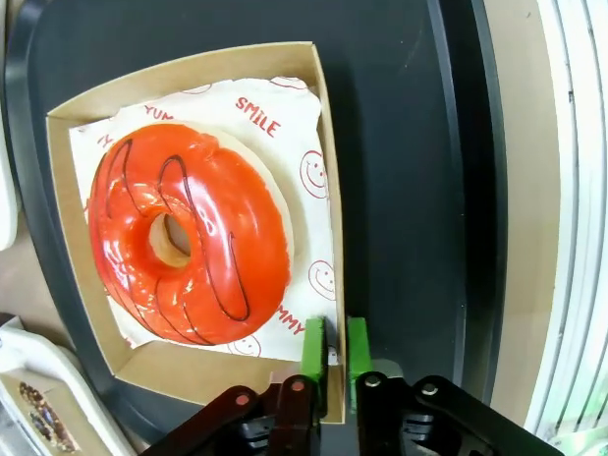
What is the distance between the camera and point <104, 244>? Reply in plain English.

12.5 cm, roughly.

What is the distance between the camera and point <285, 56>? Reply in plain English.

10.4 cm, roughly.

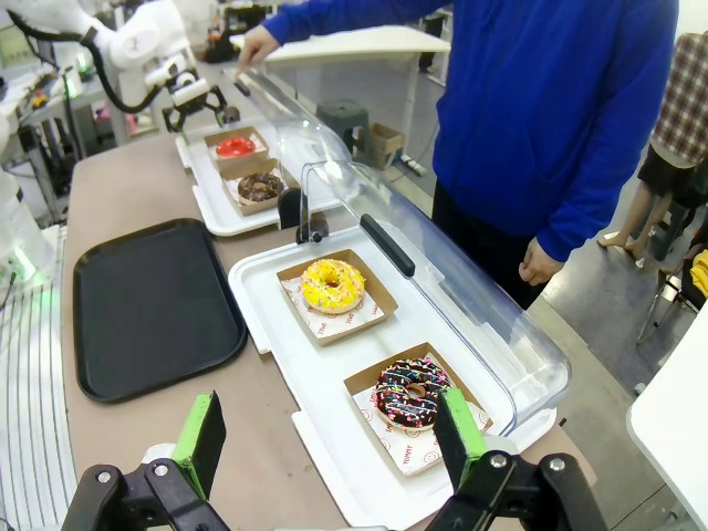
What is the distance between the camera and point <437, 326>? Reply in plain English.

57.1 cm, roughly.

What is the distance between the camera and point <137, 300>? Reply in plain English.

58.0 cm, roughly.

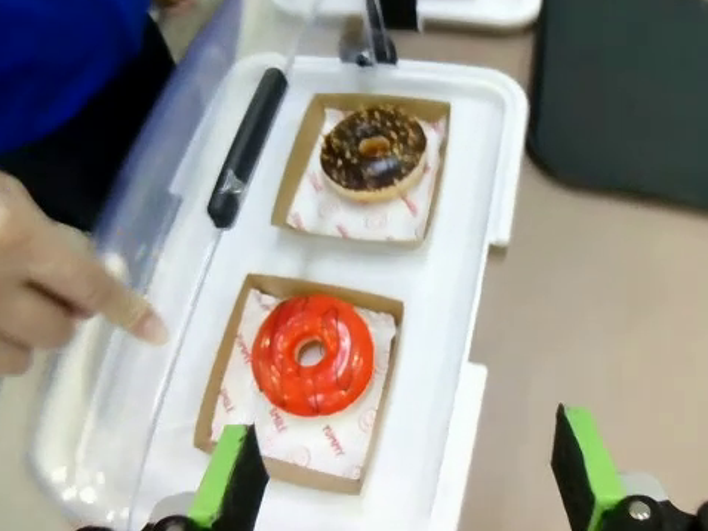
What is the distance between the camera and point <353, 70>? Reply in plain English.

50.5 cm, roughly.

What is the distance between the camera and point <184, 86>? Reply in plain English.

33.6 cm, roughly.

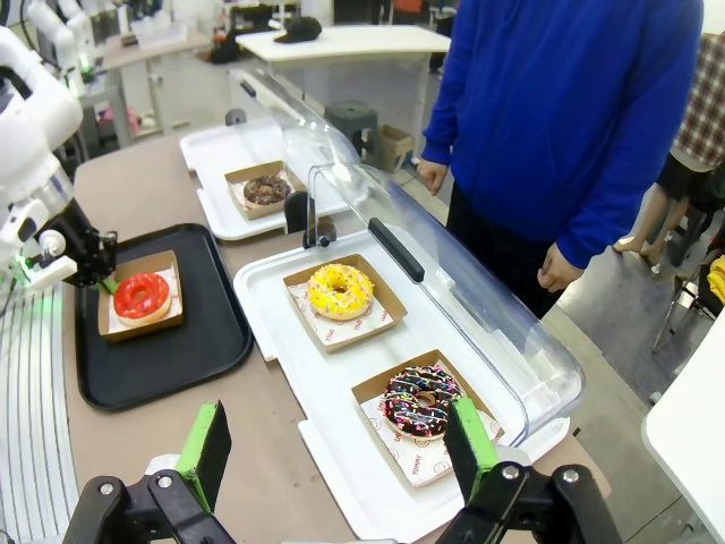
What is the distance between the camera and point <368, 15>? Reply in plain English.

296.7 cm, roughly.

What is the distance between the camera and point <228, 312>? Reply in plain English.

58.3 cm, roughly.

